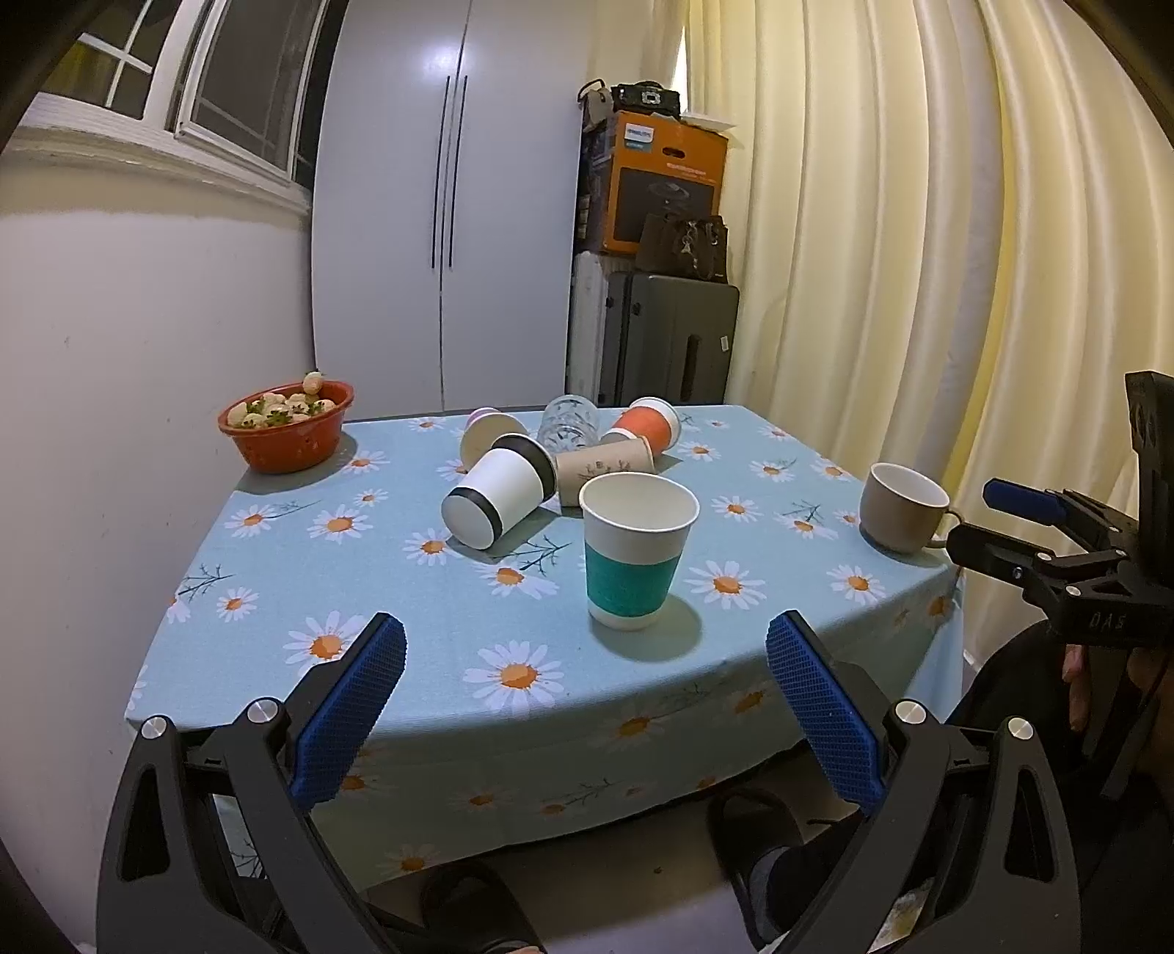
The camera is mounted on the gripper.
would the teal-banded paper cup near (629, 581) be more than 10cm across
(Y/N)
N

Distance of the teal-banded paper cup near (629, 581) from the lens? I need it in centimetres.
Roughly 27.6cm.

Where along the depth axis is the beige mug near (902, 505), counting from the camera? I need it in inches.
The depth is 14.5in.

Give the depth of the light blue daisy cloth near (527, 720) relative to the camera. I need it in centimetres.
Depth: 23.7cm.

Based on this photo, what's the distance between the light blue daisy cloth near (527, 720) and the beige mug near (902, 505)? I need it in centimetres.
38.6cm

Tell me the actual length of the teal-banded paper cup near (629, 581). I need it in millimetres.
104mm or so.

